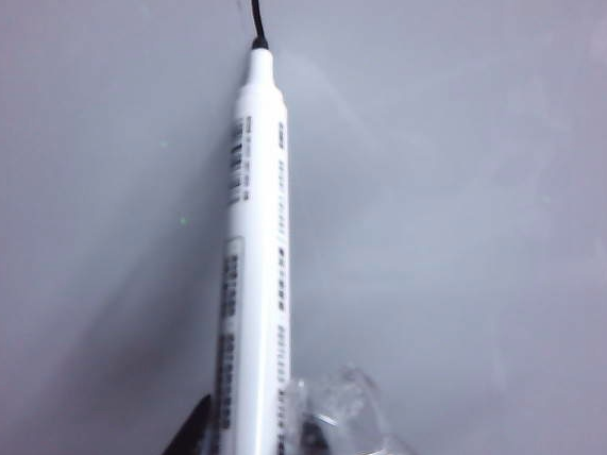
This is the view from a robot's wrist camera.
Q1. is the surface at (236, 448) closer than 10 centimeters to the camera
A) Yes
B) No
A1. A)

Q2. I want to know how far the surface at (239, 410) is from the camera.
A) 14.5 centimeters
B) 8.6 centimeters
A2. B)

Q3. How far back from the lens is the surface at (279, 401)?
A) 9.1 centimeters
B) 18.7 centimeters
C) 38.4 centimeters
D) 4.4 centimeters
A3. A)

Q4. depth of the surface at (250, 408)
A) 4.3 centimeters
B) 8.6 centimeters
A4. B)

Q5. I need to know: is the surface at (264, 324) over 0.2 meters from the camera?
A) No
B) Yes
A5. A)

